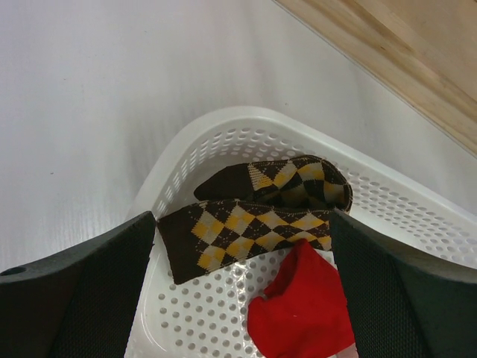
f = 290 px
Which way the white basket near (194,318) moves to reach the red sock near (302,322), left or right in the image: right.
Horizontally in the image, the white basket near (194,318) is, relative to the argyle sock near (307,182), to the left.
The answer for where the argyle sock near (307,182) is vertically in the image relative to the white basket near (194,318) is up.
